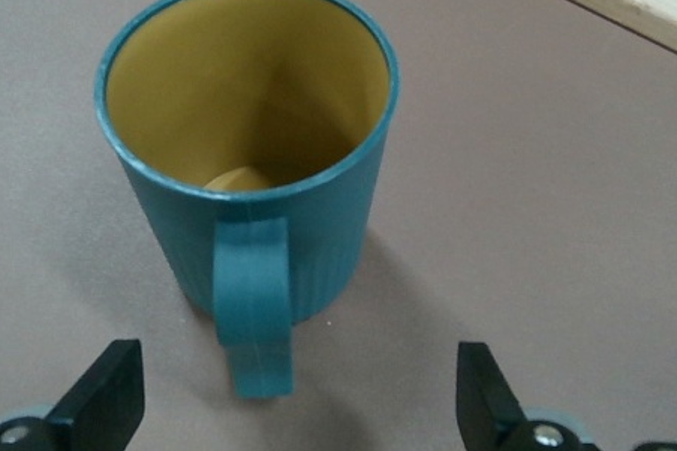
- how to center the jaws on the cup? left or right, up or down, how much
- Left 2.3 centimeters and up 8.2 centimeters.
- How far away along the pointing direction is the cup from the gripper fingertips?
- Around 6.1 centimeters.
